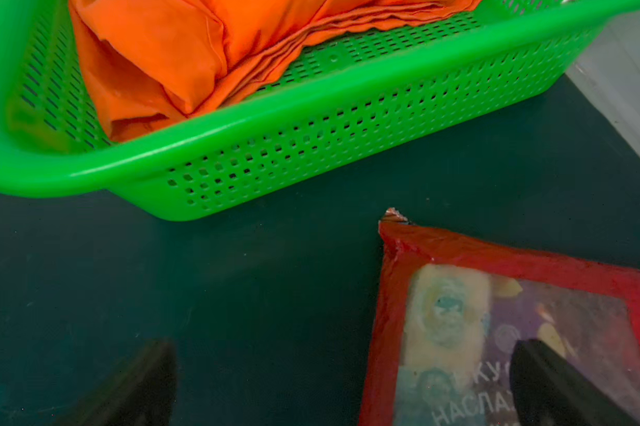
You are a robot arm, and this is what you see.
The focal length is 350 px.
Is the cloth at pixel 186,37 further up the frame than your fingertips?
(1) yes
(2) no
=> 1
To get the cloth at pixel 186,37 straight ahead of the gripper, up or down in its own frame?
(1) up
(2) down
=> 1
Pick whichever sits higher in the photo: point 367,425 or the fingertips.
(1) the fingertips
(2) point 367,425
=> 1
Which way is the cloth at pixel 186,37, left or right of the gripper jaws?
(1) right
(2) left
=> 2
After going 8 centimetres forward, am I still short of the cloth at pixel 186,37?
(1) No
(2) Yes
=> 2
